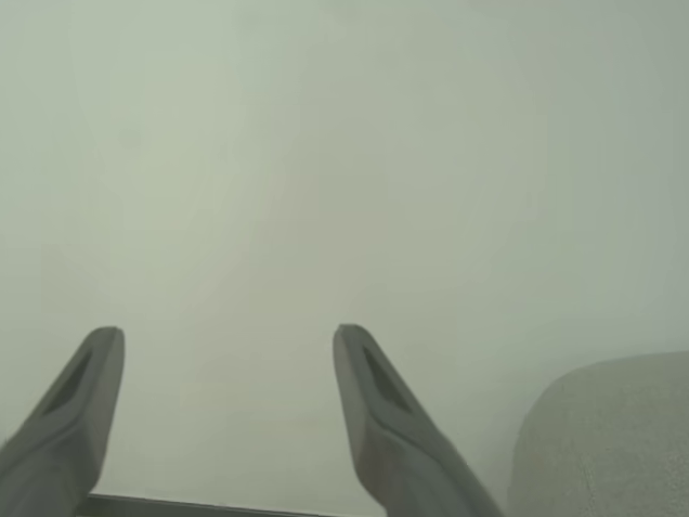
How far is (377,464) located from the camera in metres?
0.084

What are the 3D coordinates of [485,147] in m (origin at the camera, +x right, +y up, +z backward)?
(0.128, 0.100, -0.533)

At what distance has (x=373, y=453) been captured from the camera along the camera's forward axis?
8.6cm

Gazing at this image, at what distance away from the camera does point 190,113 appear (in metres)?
0.575

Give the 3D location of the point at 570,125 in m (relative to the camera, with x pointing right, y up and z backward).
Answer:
(0.194, 0.113, -0.515)

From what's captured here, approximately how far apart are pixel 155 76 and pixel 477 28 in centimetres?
32.0

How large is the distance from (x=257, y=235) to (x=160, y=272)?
0.142 m

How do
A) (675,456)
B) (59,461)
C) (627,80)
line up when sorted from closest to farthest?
1. (59,461)
2. (675,456)
3. (627,80)

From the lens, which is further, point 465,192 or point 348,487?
point 348,487

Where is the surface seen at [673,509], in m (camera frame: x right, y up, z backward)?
(0.194, -0.148, -0.324)

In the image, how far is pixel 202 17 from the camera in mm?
543

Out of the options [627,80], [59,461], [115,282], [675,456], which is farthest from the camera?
[115,282]

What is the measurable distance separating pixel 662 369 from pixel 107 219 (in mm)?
597

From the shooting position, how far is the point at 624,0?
48.0cm

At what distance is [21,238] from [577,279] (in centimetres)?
67.4

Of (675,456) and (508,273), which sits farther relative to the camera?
(508,273)

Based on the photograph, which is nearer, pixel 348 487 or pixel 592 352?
pixel 592 352

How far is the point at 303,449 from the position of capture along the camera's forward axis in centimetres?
68.6

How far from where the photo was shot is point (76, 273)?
2.191 feet

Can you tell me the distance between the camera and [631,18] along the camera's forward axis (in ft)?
1.588

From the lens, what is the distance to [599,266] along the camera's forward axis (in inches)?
21.52

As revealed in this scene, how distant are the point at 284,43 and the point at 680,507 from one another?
1.593ft

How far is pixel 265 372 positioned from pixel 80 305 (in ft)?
0.912
